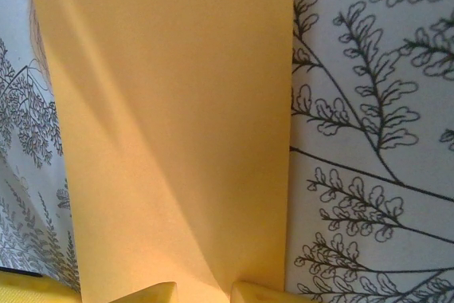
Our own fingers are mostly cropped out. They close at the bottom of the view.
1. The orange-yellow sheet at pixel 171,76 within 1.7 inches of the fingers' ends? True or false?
false
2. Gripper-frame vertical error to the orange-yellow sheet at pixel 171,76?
up: 2.4 inches
